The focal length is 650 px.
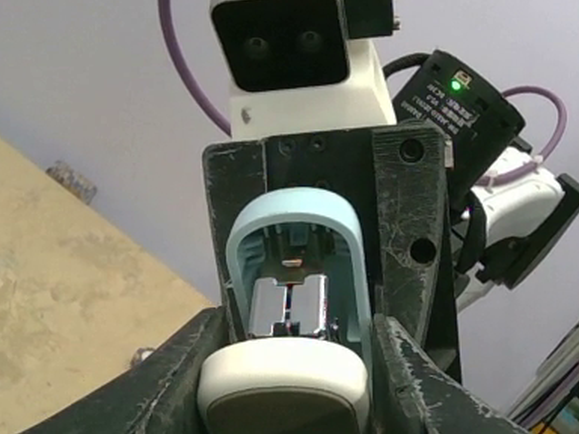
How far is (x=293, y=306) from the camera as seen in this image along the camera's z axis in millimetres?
129

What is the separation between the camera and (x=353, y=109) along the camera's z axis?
228mm

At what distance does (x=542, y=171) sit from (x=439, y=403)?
0.464 meters

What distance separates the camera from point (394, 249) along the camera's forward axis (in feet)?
0.629

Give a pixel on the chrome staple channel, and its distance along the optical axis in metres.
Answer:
(296, 303), 0.129 metres

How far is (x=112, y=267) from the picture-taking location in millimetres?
873

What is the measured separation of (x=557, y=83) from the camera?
801 mm

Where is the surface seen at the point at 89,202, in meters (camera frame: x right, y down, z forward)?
(-0.300, -0.021, 1.000)

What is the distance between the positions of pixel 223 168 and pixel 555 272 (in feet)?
2.466

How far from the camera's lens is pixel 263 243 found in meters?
0.142

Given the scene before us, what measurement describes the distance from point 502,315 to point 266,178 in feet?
2.491

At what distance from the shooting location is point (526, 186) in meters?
0.481

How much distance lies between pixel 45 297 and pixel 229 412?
2.297 feet

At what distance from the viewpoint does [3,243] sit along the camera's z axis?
0.787 metres

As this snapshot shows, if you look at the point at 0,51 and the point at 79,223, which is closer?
the point at 79,223

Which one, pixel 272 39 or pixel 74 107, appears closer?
pixel 272 39

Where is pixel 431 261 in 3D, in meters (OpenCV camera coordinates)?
(0.042, 0.013, 0.189)

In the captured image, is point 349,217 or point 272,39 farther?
point 272,39
